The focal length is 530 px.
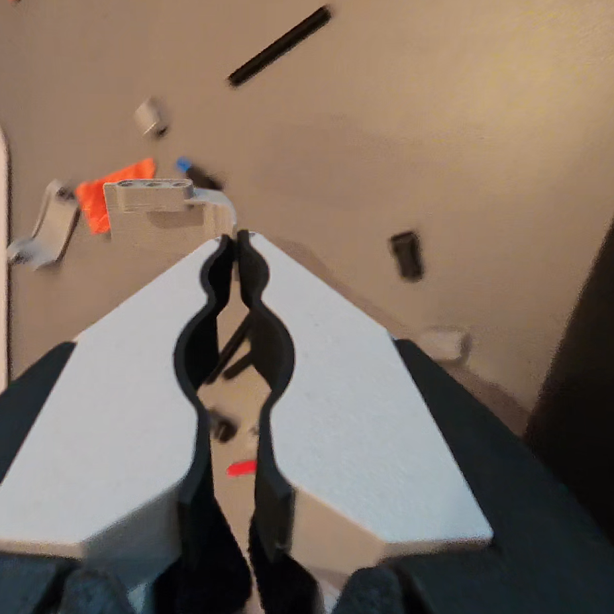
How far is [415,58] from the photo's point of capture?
188mm

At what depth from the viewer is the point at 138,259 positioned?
247mm

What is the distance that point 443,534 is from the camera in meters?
0.068

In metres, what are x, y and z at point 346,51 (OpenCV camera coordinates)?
(0.012, -0.094, 0.197)

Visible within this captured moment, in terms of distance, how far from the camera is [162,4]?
0.226m

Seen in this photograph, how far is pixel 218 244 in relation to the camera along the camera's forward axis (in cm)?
12.4

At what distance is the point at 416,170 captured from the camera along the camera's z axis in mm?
192

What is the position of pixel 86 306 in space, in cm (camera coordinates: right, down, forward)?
(-11.7, -0.1, 26.4)

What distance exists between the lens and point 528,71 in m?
0.176

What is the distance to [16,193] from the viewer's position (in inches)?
10.92

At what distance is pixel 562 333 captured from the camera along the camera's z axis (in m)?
0.180
